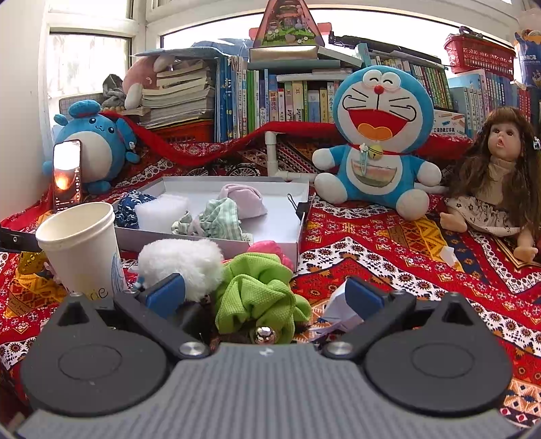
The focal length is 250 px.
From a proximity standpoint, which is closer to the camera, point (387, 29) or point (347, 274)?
point (347, 274)

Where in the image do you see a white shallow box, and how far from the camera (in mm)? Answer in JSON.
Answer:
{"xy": [276, 221], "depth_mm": 356}

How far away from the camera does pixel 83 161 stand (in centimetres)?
46.2

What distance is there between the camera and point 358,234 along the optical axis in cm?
31.4

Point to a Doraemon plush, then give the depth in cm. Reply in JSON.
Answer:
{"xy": [376, 141], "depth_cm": 35.3}

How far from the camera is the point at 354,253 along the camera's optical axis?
0.275 meters

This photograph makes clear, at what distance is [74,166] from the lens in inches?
17.11

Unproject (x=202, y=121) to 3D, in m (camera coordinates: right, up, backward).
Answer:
(-0.156, 0.225, -0.538)

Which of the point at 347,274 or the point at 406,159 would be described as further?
the point at 406,159

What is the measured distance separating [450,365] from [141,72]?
756mm

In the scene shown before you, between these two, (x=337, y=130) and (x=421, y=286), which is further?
(x=337, y=130)

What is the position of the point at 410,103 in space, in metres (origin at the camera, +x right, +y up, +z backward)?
(0.205, 0.168, -0.302)

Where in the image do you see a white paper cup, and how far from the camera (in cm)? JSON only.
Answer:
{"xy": [84, 247], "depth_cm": 14.4}

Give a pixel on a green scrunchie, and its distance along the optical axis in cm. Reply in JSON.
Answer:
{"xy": [260, 294], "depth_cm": 15.9}

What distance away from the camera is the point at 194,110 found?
52.8 cm

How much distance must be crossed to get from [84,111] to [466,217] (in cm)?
80.8

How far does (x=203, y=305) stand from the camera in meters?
0.167

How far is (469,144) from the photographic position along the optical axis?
0.389m

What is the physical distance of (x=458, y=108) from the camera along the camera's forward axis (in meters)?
0.442

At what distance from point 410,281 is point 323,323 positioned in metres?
0.112

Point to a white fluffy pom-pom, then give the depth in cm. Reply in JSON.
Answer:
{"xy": [182, 260], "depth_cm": 16.8}

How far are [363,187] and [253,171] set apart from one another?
0.802ft

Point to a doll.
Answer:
(498, 175)
